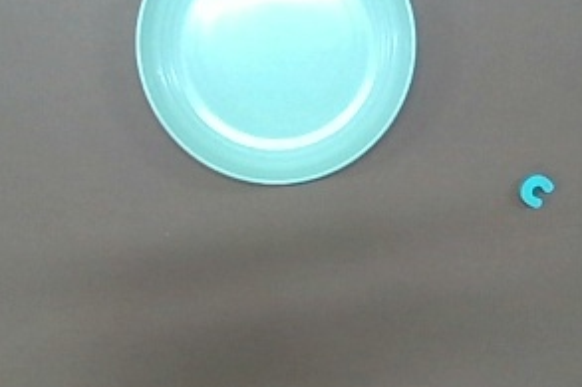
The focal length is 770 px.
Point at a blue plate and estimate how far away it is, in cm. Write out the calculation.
Pixel: (277, 28)
Opposite edges: (138, 43), (414, 43)
Size in the image = 414 − 138 = 276 px
Actual size ≈ 19.5 cm
Distance from the camera = focal length × actual size / size in the image = 770 × 19.5 / 276 = 54.4 cm
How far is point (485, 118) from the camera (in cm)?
57.8
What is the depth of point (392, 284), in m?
0.59
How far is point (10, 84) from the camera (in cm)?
56.9
